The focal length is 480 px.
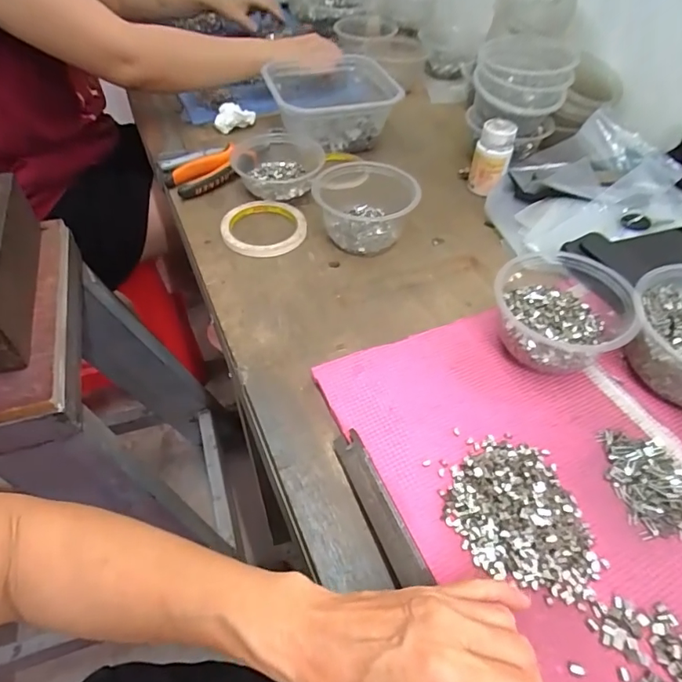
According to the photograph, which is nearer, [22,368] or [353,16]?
[22,368]

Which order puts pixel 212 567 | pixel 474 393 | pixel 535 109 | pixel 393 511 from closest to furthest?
pixel 212 567, pixel 393 511, pixel 474 393, pixel 535 109

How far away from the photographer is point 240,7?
34.17 inches

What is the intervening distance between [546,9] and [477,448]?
2.116ft

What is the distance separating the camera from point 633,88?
696 mm

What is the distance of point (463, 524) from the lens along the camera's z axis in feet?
1.094

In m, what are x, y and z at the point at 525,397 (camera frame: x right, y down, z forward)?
(0.157, 0.048, 0.409)

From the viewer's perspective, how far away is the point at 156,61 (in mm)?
636

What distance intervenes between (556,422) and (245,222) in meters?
0.395

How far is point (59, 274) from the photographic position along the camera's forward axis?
1.848 ft

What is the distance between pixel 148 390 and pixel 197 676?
569 mm

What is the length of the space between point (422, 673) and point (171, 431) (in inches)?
42.09

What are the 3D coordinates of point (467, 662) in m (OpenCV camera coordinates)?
(0.060, 0.152, 0.228)

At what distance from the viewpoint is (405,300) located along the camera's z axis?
495 mm

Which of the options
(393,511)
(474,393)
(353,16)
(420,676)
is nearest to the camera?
(420,676)

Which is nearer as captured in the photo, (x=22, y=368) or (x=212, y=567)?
(x=212, y=567)

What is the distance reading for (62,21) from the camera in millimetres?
605

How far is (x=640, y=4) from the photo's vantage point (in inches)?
25.63

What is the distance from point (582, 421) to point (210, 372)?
108.8cm

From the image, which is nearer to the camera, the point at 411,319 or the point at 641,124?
the point at 411,319

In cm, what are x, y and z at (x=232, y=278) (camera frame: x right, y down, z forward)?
(-11.5, -6.6, 50.9)

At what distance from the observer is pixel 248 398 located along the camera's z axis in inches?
16.55

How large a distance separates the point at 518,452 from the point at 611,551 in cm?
8.5
